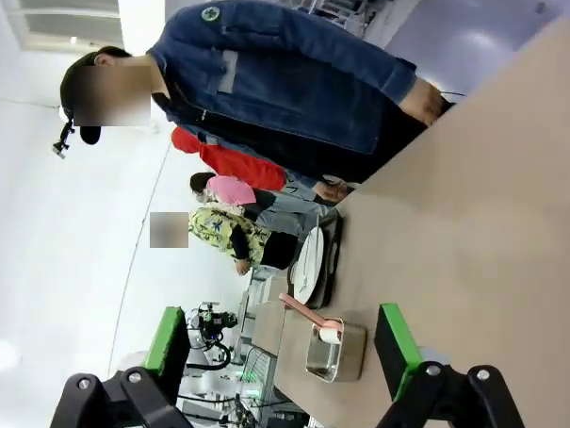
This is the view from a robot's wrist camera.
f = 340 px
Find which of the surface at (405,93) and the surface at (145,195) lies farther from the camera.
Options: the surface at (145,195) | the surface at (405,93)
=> the surface at (145,195)
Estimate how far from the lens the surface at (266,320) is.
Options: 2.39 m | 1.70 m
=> 2.39 m
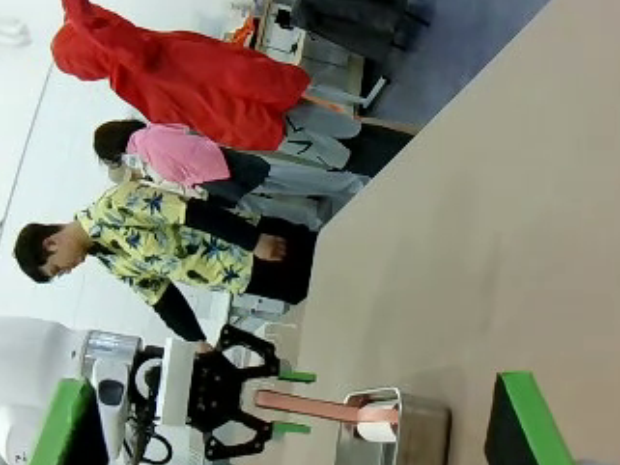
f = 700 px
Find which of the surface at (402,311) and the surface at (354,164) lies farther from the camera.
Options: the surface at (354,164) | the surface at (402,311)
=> the surface at (354,164)
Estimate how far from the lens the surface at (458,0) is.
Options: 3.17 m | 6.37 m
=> 3.17 m
